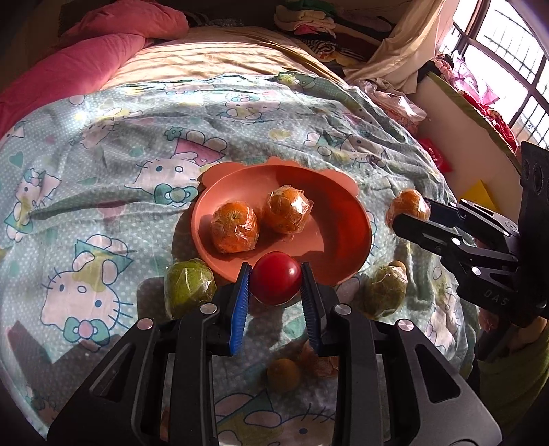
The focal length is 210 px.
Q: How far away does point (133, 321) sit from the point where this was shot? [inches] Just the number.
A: 4.7
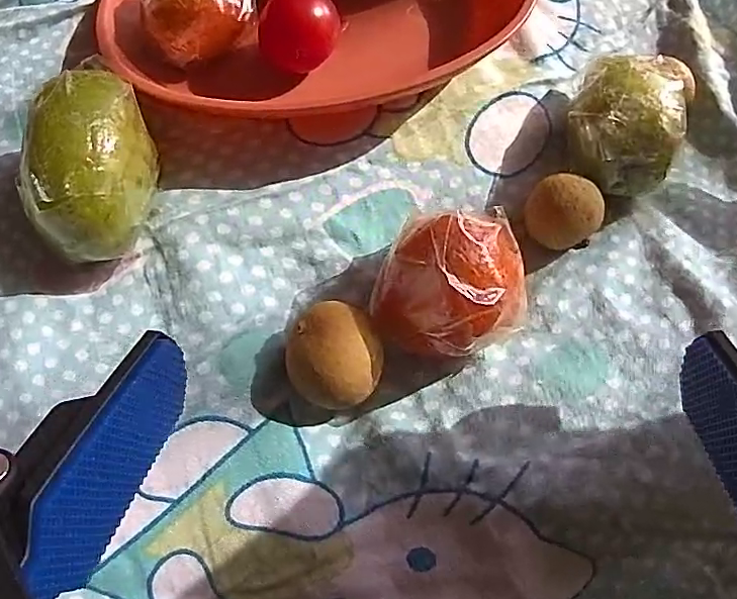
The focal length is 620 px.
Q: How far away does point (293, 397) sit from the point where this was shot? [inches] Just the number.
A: 6.3
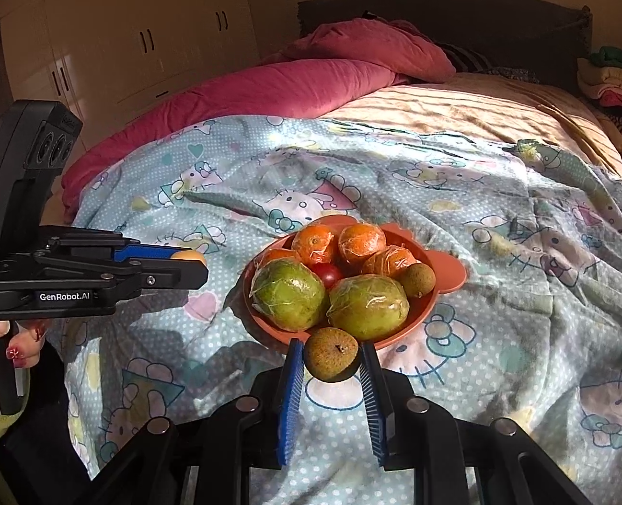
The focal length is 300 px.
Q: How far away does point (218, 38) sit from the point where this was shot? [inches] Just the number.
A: 81.3
